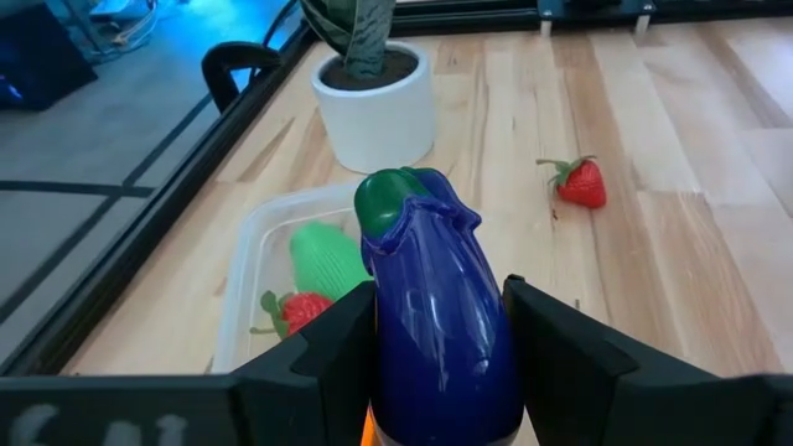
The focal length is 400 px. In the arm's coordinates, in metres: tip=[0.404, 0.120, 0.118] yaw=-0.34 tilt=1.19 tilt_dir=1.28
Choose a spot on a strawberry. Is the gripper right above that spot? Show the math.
Strawberry: at (297, 309)
Going straight down, the gripper lands at: (437, 297)
Offset right in the image ≈ -0.067 m
Offset up in the image ≈ 0.045 m (measured parallel to the ground, though from here the point appears below the landing spot)
Image right, in the arm's axes = (cos(yaw), sin(yaw)) = (cos(-0.34), sin(-0.34)) = (0.943, -0.333)
Image up, in the arm's axes = (-sin(yaw), cos(yaw)) = (0.333, 0.943)
Move = offset right × image right + offset up × image up = -0.067 × (0.943, -0.333) + 0.045 × (0.333, 0.943) = (-0.048, 0.065) m
New position = tip + move = (0.404, 0.120) + (-0.048, 0.065) = (0.356, 0.185) m
Distance to move = √((-0.048)² + 0.065²) = 0.081 m
Lined up (within 0.02 m)? 0.081 ≥ 0.02, so no
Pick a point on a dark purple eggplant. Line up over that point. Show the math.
Dark purple eggplant: at (433, 309)
Going straight down, the gripper lands at: (437, 297)
Offset right in the image ≈ -0.002 m
Offset up in the image ≈ -0.020 m
Image right, in the arm's axes = (cos(yaw), sin(yaw)) = (cos(-0.34), sin(-0.34)) = (0.943, -0.333)
Image up, in the arm's axes = (-sin(yaw), cos(yaw)) = (0.333, 0.943)
Move = offset right × image right + offset up × image up = -0.002 × (0.943, -0.333) + (-0.020) × (0.333, 0.943) = (-0.009, -0.018) m
New position = tip + move = (0.404, 0.120) + (-0.009, -0.018) = (0.395, 0.102) m
Distance to move = √((-0.009)² + (-0.018)²) = 0.02012 m
Lined up before moving (within 0.02 m)? 0.02012 ≥ 0.02, so no
